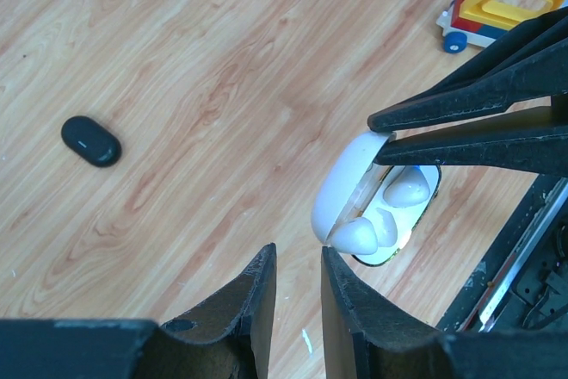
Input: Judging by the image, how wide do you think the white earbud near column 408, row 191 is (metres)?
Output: 0.017
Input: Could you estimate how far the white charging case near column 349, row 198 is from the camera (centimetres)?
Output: 14.1
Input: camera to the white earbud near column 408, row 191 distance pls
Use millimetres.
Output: 149
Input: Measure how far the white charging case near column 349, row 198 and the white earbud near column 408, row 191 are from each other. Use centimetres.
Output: 2.6
